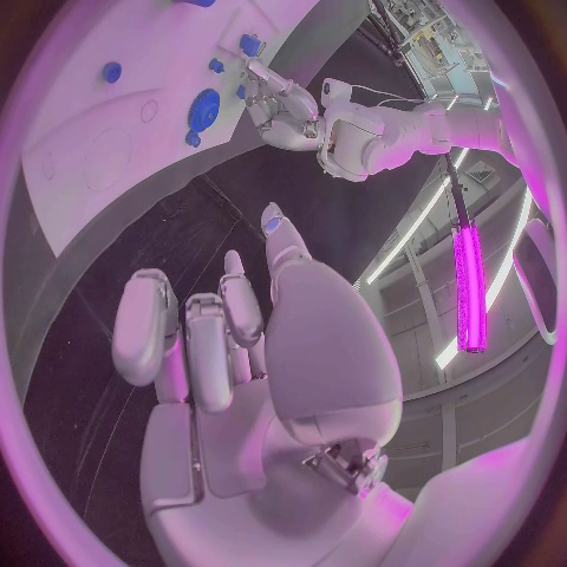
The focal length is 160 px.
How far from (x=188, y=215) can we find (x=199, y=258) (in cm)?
17.5

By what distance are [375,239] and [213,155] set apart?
1.262m

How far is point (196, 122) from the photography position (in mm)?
173

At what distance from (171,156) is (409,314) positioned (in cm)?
329.9

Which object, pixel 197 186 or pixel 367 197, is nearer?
pixel 197 186

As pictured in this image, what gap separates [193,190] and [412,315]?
3284 mm

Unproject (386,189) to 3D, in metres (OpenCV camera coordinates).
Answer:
(0.820, -0.567, 0.963)

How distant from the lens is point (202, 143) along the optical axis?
0.804 ft

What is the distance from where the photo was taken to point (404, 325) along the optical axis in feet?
7.492

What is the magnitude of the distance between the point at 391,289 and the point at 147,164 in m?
3.374

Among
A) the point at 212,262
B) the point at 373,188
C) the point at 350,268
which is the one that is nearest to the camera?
the point at 212,262

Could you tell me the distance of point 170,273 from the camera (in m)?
0.640

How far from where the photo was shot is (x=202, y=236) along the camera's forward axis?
0.725 m

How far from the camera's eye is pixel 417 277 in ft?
6.796

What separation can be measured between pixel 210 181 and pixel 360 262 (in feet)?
3.962

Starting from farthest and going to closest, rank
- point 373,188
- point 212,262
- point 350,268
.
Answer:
point 350,268 → point 373,188 → point 212,262

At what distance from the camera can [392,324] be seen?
8.040ft

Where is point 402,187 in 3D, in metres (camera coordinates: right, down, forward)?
(0.991, -0.615, 0.960)

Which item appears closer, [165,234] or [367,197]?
[165,234]

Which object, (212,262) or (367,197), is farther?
(367,197)

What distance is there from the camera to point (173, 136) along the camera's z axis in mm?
163

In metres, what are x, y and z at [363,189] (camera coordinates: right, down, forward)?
(0.595, -0.525, 0.954)

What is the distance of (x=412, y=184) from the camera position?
37.56 inches
